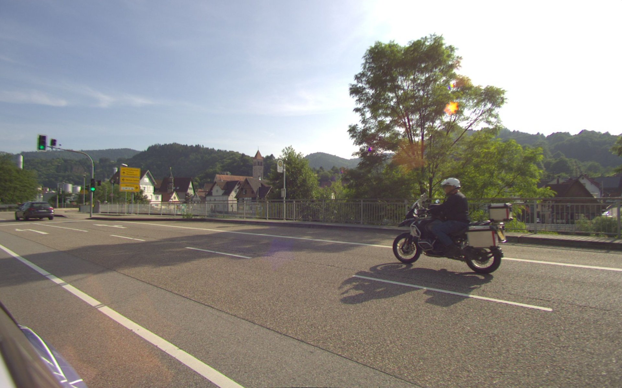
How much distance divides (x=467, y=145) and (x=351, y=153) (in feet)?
26.2

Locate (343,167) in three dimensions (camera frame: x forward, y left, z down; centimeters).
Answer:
(1779, -206, -138)

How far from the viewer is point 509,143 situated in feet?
49.6

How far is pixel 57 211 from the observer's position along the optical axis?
24.4 meters

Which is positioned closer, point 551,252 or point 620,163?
point 551,252

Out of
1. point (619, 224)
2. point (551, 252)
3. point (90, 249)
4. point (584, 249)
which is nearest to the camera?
point (584, 249)

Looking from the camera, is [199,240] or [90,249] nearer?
[90,249]

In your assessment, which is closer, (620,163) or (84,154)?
(620,163)

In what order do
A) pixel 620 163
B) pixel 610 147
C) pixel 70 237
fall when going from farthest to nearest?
pixel 610 147, pixel 620 163, pixel 70 237

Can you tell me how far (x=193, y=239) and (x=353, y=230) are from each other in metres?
6.52

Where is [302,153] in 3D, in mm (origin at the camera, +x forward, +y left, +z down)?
(26903, 336, -3181)

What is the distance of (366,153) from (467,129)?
5.82 meters

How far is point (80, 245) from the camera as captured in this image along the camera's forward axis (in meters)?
10.9

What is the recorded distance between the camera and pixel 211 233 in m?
13.7

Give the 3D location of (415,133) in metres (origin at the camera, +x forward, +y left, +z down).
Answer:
(18.09, -6.13, -3.27)

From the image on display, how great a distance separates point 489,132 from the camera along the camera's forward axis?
18.3 m

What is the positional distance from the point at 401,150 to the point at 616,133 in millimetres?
9564

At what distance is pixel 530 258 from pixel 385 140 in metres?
12.4

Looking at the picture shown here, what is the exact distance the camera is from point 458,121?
20.2m

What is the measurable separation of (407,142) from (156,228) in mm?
15377

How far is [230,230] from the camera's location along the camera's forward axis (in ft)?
50.2

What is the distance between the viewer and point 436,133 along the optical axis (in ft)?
58.4

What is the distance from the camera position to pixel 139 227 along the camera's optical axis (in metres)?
17.7
